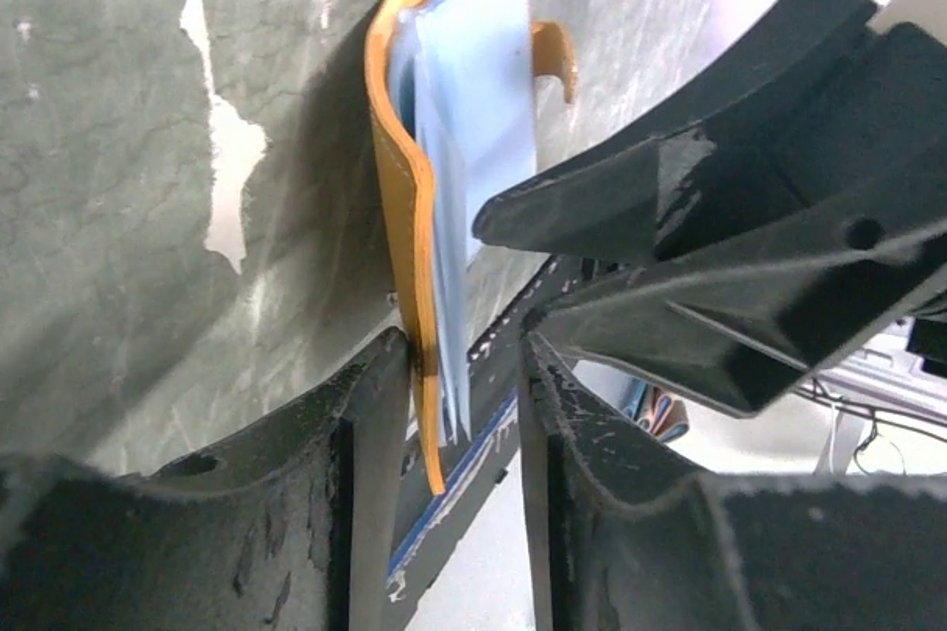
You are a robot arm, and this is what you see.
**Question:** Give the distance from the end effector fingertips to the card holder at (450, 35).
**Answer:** around 9.2 centimeters

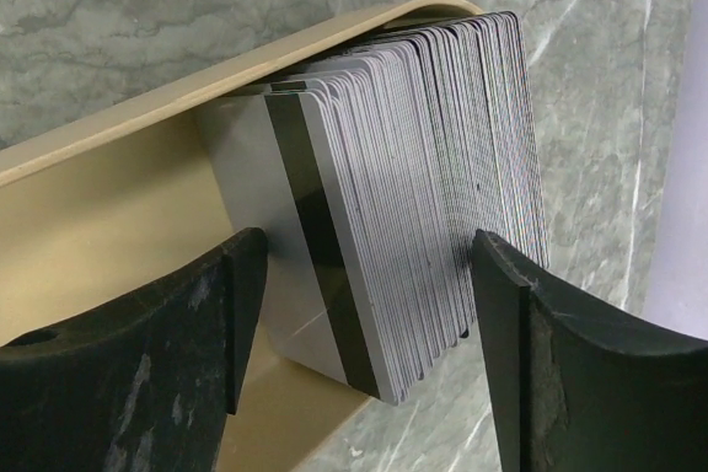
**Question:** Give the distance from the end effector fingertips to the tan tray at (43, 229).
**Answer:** around 8.3 centimeters

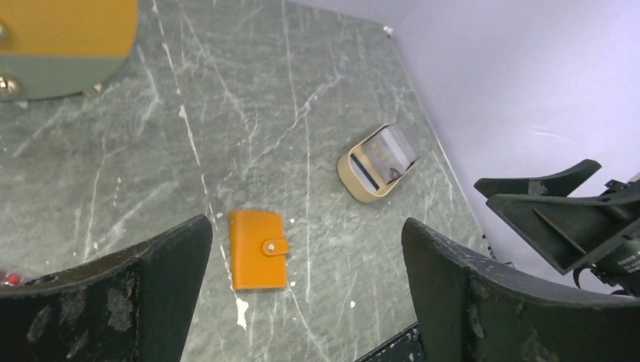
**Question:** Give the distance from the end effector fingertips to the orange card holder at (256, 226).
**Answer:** around 31.7 centimeters

